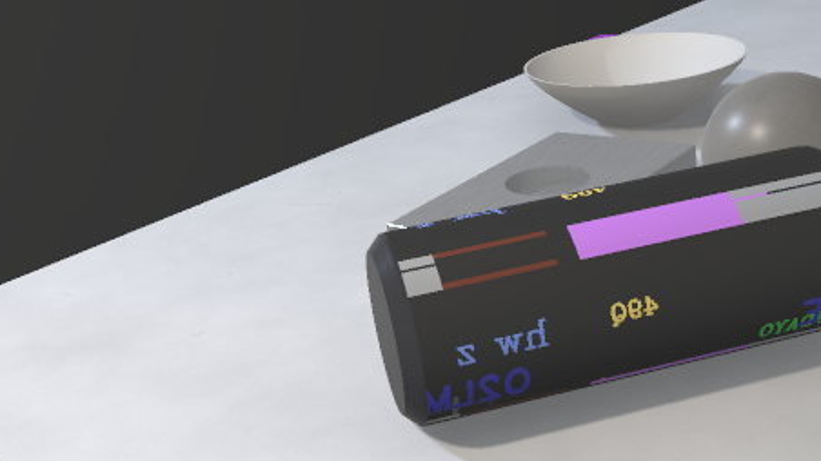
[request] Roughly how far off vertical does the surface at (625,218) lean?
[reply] 62 deg.
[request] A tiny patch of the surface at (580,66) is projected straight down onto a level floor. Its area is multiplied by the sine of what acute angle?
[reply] 47 deg.
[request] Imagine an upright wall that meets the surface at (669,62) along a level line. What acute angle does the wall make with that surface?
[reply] 49 deg.
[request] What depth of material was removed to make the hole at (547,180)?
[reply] 0.7 cm.
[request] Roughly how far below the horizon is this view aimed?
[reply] 21 deg.
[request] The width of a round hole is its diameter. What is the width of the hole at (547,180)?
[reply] 3.5 cm.
